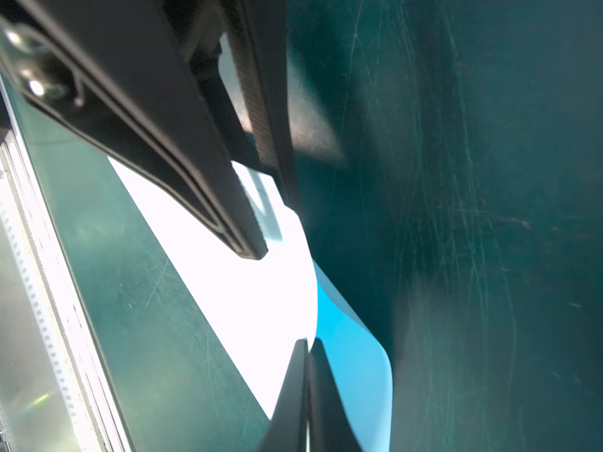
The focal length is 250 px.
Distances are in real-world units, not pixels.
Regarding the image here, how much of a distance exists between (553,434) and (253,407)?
16.8cm

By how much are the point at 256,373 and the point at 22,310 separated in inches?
16.95

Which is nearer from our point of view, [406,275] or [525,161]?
[525,161]

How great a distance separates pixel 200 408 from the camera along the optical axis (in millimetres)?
220

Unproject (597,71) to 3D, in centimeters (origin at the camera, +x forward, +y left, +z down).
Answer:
(8.5, -10.1, -4.9)

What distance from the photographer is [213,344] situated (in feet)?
0.649

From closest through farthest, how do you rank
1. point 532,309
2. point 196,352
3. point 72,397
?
point 532,309, point 196,352, point 72,397

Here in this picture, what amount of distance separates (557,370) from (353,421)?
0.087 m

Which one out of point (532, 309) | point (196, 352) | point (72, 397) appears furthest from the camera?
point (72, 397)

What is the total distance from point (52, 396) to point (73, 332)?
0.147m

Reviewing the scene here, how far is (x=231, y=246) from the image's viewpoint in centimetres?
9.5

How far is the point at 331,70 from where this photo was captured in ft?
0.405

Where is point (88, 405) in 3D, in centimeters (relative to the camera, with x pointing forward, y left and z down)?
(31.9, 26.3, 20.7)

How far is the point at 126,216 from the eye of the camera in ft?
0.722

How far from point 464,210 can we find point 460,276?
28 mm

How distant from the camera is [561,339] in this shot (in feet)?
0.340

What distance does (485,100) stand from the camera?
0.327ft

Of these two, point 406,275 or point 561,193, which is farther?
point 406,275

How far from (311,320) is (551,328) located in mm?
97

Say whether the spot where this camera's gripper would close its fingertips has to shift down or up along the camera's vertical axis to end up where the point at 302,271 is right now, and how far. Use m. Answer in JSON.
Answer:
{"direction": "up", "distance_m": 0.031}

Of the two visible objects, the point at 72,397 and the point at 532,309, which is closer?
the point at 532,309

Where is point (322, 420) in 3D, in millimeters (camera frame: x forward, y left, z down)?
(66, -5, 46)

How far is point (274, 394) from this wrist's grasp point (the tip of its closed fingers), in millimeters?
88

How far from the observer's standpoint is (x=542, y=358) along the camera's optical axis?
107 millimetres

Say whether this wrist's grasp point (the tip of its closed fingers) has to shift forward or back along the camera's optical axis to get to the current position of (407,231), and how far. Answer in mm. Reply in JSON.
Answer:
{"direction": "forward", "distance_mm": 25}

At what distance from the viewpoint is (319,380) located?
0.258 feet

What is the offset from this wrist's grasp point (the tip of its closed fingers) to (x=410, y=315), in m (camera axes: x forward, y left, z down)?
(0.031, -0.054, -0.006)
